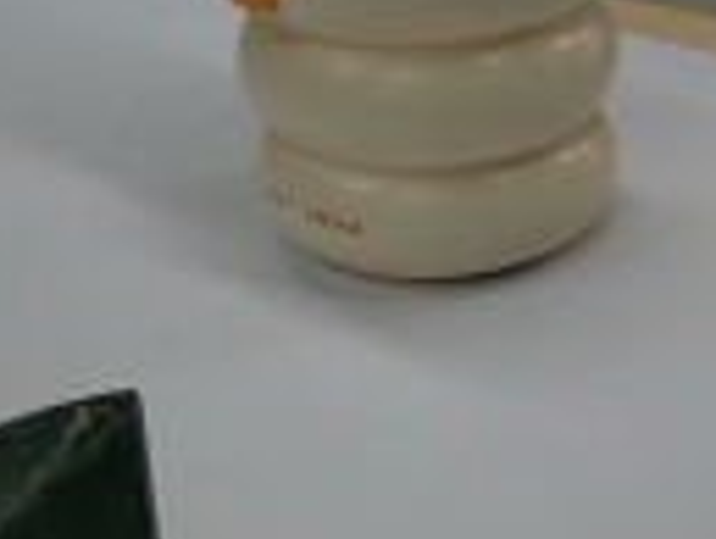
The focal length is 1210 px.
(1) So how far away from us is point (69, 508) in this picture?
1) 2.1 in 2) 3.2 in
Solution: 2
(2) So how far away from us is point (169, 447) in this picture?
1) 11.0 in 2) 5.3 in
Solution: 1
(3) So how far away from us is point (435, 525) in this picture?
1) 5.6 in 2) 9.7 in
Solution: 2
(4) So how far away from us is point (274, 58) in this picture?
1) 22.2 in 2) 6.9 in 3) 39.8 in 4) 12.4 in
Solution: 4
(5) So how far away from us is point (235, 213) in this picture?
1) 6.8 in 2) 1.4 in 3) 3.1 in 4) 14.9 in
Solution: 4
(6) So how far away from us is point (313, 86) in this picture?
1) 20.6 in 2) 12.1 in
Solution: 2
